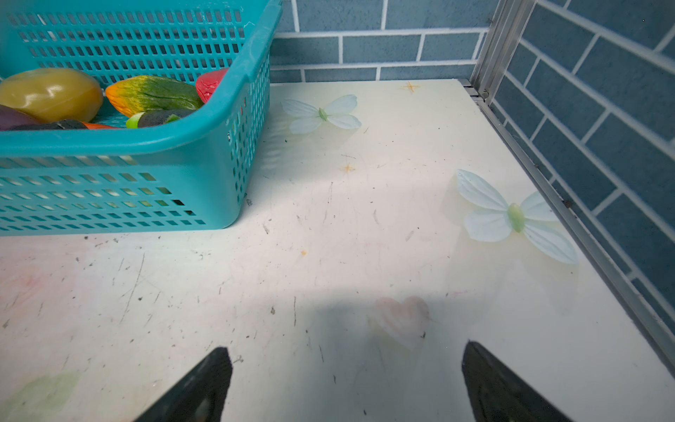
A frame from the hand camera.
Of the pair the surface at (464, 45) and the surface at (469, 359), the one farther out is the surface at (464, 45).
The surface at (396, 353) is at a depth of 0.149 metres.
The range from the camera to the surface at (532, 28) is 0.328 metres.
